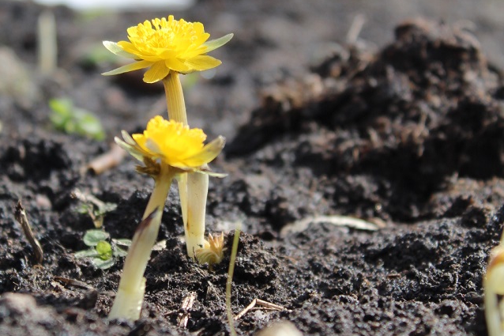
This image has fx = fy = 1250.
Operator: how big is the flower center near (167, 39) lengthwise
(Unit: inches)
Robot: 0.7 inches
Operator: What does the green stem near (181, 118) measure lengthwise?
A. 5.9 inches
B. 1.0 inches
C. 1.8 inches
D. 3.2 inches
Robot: C.
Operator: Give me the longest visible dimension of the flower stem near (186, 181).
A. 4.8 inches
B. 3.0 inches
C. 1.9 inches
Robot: C.
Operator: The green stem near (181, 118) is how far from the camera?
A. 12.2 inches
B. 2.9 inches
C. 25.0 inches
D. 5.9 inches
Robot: A.
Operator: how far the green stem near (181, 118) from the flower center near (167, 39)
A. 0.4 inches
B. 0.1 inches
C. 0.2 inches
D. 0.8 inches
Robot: D.
